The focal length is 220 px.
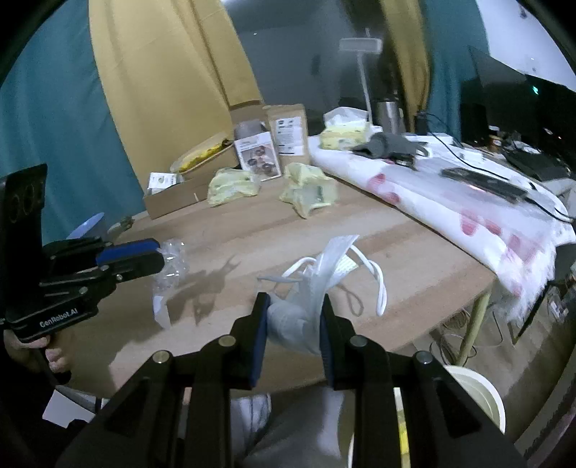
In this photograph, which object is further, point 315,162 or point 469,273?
point 315,162

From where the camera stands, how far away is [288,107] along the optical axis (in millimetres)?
472

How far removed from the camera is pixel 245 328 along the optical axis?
0.088m

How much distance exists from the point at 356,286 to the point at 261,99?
1.749 ft

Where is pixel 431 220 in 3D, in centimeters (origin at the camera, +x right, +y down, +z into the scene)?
(19.3, -2.6, 25.7)

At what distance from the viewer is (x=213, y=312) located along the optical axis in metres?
0.231

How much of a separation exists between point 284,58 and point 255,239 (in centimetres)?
71.0

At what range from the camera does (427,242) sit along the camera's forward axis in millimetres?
247

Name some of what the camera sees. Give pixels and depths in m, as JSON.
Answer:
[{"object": "white face mask", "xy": [306, 306], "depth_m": 0.105}]

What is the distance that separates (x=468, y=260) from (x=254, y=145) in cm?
50.4

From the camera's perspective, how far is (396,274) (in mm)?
222

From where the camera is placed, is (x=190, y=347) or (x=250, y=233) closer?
(x=190, y=347)

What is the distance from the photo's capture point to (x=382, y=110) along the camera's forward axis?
0.537 metres

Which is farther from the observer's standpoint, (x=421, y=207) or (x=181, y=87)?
(x=181, y=87)

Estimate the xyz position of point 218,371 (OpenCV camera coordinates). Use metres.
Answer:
(-0.024, 0.044, 0.061)

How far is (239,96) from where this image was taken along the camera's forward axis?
485 mm

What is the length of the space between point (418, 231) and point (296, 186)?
22.1 cm

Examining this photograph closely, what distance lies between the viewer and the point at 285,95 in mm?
689
